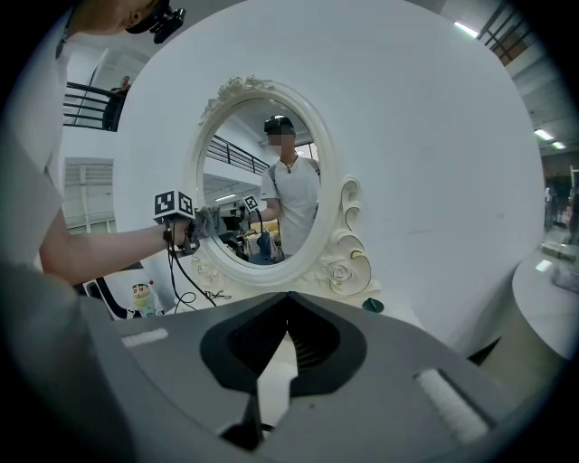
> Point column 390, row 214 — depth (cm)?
30.0 centimetres, roughly.
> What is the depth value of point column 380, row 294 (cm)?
The camera is 32.0 centimetres from point column 380, row 294.
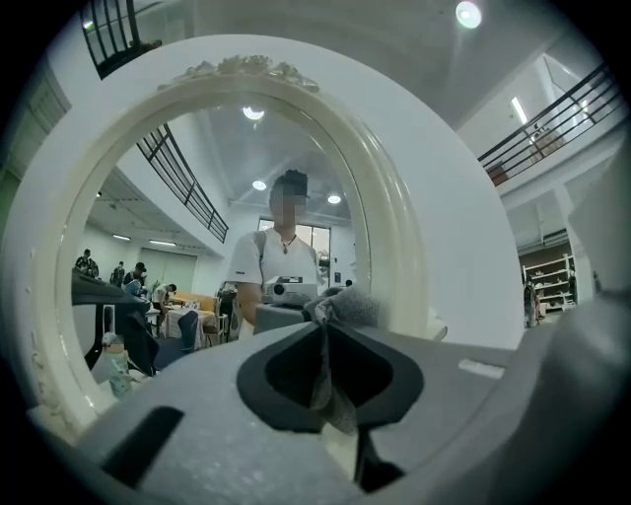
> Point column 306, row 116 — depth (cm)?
18.6 centimetres, roughly.
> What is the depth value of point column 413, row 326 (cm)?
The camera is 10.4 centimetres from point column 413, row 326.
